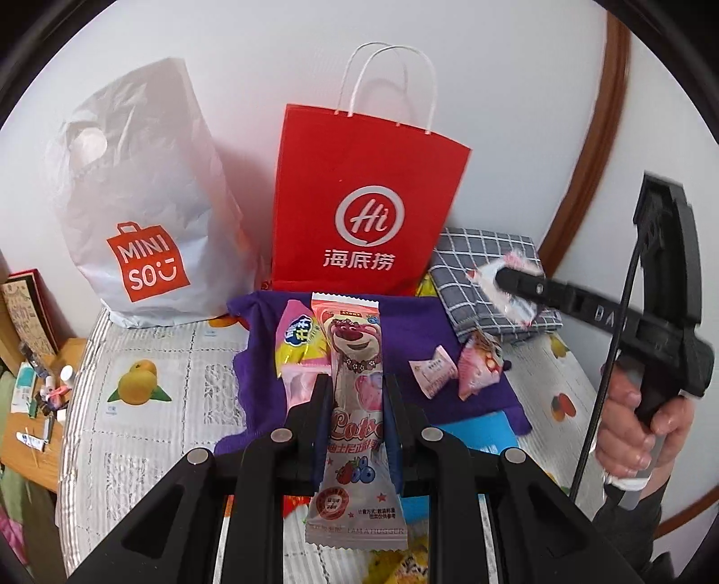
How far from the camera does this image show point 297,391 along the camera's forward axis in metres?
0.266

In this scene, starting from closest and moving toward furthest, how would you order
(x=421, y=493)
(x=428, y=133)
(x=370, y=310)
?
(x=421, y=493)
(x=370, y=310)
(x=428, y=133)

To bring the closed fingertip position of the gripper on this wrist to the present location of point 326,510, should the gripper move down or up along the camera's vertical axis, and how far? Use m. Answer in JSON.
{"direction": "down", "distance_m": 0.043}

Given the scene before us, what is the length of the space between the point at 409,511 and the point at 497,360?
0.227 metres

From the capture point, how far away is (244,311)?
0.336m

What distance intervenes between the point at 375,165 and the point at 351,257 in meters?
0.127

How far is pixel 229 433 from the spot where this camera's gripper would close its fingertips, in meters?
0.196

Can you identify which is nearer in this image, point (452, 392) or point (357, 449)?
point (357, 449)

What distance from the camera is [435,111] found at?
1.143 ft

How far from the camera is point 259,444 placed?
0.235ft

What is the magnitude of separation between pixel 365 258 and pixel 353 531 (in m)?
0.323

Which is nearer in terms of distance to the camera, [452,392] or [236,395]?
[236,395]

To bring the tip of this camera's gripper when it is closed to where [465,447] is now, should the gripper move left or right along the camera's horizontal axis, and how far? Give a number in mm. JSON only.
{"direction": "right", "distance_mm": 33}

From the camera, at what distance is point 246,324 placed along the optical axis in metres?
0.356

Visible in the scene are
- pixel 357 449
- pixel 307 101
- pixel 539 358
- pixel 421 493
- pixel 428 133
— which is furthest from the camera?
pixel 539 358

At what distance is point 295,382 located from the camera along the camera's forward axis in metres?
0.267

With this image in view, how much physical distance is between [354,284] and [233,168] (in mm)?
254

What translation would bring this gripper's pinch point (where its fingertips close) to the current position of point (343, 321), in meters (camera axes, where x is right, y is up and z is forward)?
(-0.005, 0.030, 0.002)

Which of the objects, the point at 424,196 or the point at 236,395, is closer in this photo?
the point at 236,395

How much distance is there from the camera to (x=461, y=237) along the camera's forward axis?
1.634ft

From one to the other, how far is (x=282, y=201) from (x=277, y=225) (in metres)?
0.032

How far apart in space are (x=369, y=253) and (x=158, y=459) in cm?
35.4

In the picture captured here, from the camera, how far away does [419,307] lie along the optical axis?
0.423 meters

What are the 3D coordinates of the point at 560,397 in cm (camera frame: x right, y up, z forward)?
(36.7, -15.2, 37.4)

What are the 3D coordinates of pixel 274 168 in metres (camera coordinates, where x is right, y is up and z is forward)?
(-0.120, 0.214, 0.359)

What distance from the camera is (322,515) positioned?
8.7 centimetres

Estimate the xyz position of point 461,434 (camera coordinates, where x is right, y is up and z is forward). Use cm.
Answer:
(10.6, -12.1, 24.1)
